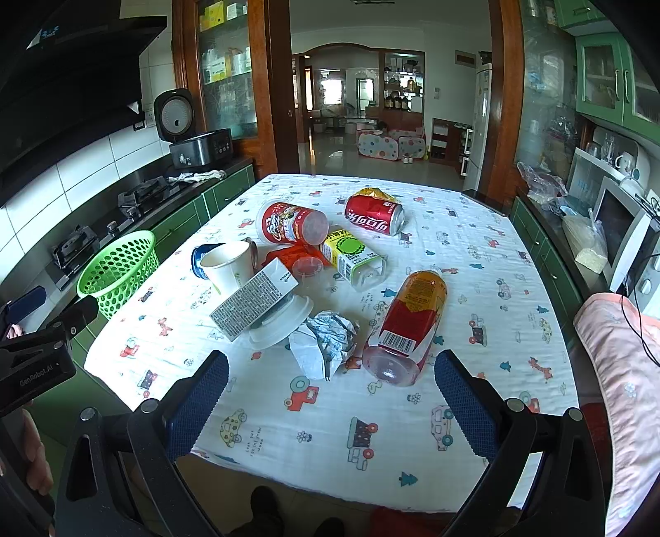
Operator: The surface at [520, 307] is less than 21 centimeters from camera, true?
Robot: no
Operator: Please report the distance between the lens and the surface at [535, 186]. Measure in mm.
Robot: 711 millimeters
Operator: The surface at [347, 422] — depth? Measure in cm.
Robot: 23.7 centimeters
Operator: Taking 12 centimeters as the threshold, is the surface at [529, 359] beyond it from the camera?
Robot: yes
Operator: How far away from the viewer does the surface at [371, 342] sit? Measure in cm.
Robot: 24.4 centimeters
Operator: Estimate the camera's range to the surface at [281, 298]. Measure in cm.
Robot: 30.2 centimeters
